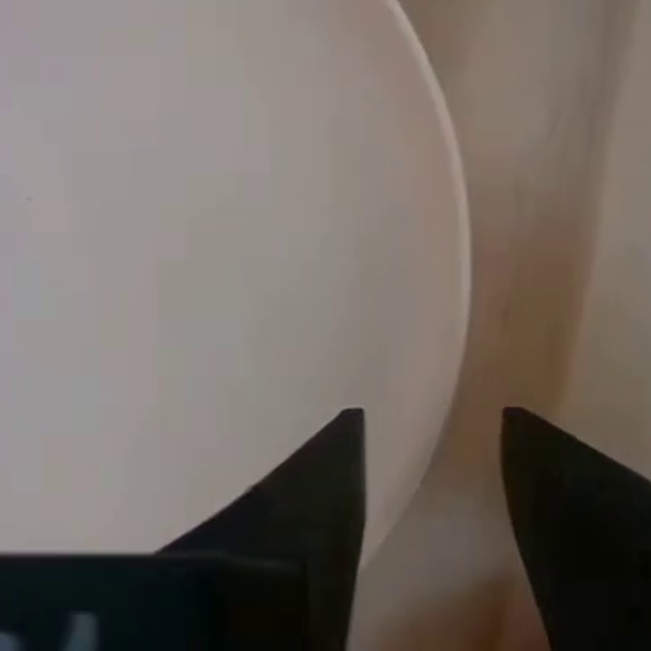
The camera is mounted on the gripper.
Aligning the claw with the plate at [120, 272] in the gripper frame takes 2.6 in to the left and 0.9 in up.
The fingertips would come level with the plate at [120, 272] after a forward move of 0.9 in.
